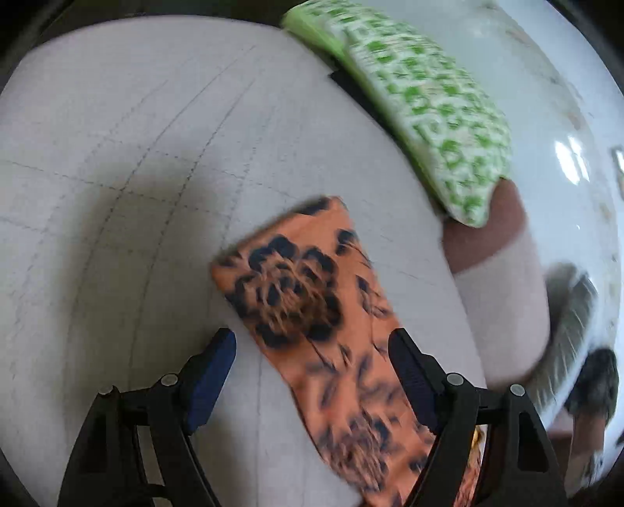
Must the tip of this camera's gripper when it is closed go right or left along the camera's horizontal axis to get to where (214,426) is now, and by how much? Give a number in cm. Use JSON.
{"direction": "left", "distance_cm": 4.7}

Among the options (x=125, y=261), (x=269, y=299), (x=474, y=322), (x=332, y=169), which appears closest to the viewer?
(x=125, y=261)

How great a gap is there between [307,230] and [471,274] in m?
0.370

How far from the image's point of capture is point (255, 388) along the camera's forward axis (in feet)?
0.365

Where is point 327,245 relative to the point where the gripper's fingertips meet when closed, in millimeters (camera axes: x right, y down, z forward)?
(11, -50, 33)

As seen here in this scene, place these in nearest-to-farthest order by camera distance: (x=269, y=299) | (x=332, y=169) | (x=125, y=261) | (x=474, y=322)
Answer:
1. (x=125, y=261)
2. (x=269, y=299)
3. (x=332, y=169)
4. (x=474, y=322)

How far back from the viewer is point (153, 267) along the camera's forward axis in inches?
3.79

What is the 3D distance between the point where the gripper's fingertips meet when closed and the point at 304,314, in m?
0.010

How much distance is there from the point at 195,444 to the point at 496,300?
51.0 cm

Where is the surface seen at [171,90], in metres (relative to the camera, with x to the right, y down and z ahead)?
(-0.106, -0.133, 0.120)

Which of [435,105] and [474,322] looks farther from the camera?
[474,322]

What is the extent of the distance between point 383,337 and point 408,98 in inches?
12.51

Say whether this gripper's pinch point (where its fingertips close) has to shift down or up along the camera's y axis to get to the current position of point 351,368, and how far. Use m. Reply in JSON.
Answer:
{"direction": "down", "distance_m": 0.033}

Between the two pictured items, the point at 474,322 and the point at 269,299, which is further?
the point at 474,322

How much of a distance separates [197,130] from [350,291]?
0.155 m

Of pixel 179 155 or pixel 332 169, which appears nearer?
pixel 179 155

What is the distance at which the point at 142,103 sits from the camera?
0.103m

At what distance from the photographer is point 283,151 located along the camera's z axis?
17.5 centimetres

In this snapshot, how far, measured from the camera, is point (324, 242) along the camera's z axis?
0.162 metres

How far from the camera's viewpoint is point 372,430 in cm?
14.3

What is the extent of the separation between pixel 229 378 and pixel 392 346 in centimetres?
8.0

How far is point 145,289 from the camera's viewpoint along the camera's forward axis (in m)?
0.091

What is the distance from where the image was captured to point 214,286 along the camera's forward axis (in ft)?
0.376

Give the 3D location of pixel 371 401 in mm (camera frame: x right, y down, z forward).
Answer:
(44, 99, 153)

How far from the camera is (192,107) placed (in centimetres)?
12.9

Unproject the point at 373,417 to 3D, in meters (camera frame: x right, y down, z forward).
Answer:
(0.045, 0.111, 0.149)

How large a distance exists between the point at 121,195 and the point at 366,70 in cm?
34.6
